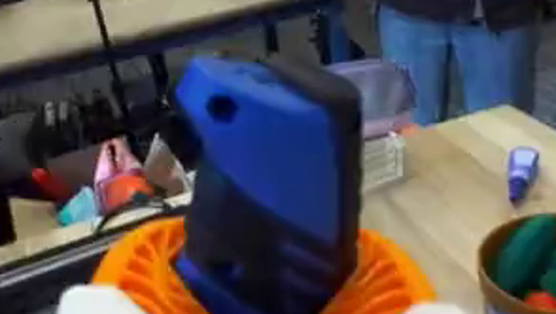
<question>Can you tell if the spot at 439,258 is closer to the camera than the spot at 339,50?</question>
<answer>yes</answer>
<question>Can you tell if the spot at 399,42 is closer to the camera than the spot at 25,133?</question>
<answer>yes</answer>
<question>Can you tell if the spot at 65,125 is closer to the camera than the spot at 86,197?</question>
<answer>no</answer>
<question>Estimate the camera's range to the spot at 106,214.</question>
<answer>0.97 m</answer>
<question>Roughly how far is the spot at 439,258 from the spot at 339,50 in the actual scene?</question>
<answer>1.83 m</answer>
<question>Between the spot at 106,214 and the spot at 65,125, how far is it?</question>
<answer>1.81 m</answer>
